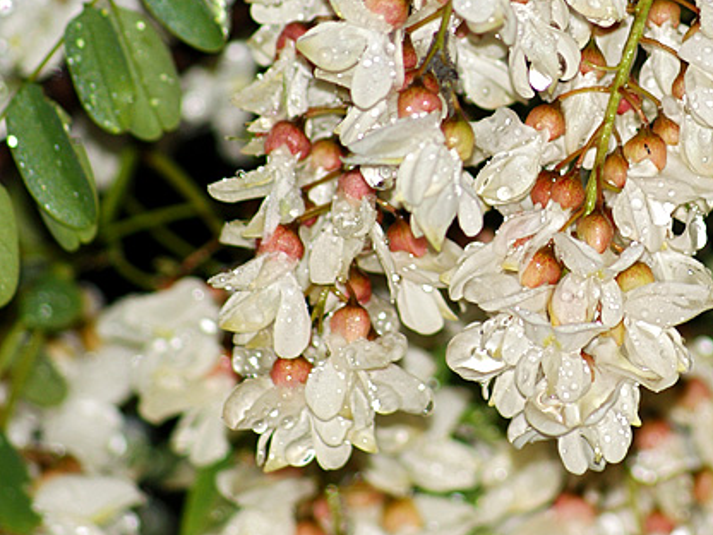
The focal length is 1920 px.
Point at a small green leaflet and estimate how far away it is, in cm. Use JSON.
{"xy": [48, 158], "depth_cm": 36.0}
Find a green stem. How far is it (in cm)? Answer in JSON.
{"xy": [621, 83], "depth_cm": 30.2}
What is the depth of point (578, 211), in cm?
29.8
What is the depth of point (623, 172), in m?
0.30
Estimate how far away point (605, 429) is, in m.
0.31
